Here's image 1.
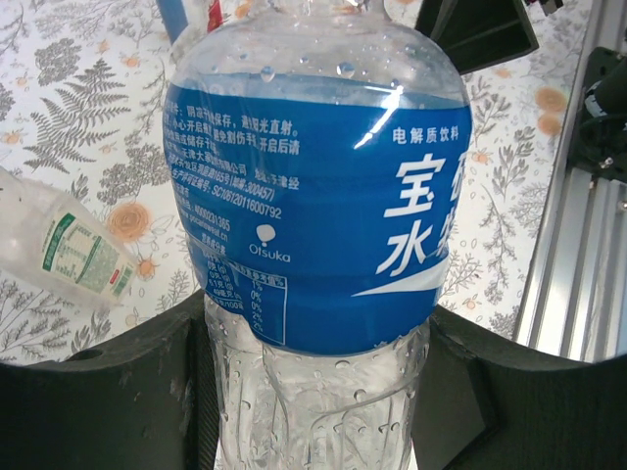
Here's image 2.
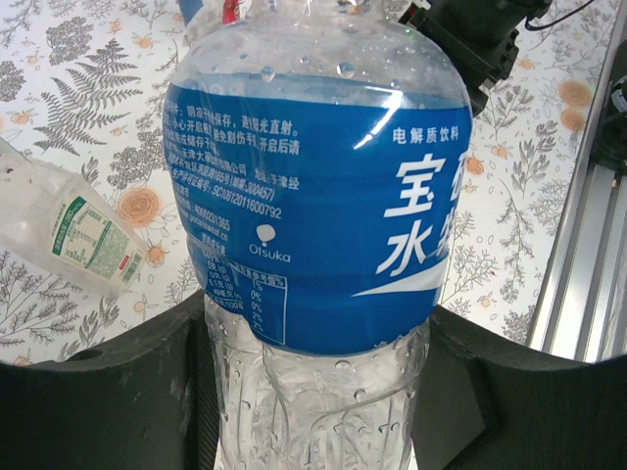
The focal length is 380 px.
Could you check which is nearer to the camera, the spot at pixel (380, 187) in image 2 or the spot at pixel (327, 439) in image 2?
spot at pixel (380, 187) in image 2

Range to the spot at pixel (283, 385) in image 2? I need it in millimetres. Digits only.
81

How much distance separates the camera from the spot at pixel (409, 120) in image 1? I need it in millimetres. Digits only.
58

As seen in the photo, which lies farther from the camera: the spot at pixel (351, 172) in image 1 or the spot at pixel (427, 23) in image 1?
spot at pixel (427, 23) in image 1

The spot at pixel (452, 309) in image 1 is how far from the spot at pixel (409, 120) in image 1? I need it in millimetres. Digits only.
336

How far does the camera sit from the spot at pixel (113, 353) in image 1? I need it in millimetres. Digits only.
75

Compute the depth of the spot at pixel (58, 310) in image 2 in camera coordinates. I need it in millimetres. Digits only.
330

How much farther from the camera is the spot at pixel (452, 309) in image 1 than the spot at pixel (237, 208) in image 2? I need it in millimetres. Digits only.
296

